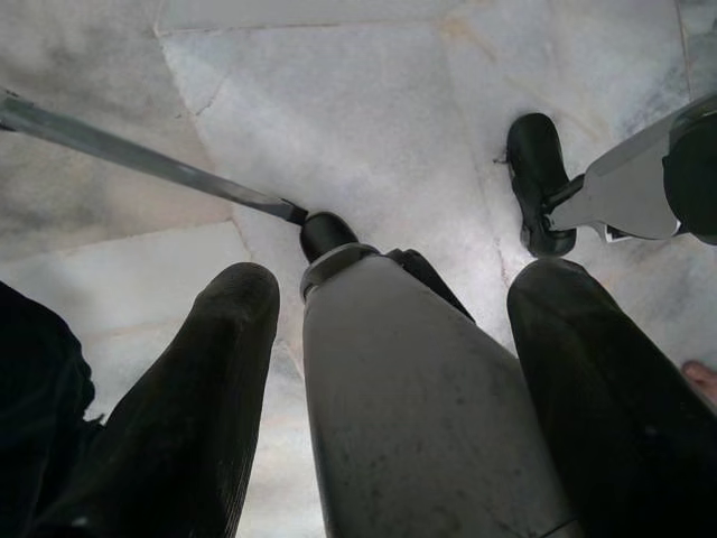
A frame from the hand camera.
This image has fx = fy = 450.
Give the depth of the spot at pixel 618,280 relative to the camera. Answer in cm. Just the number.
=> 64.0
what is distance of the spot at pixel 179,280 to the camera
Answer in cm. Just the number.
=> 57.3
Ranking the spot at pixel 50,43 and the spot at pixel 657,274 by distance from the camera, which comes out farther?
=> spot at pixel 657,274
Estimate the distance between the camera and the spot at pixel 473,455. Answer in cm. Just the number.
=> 8.2
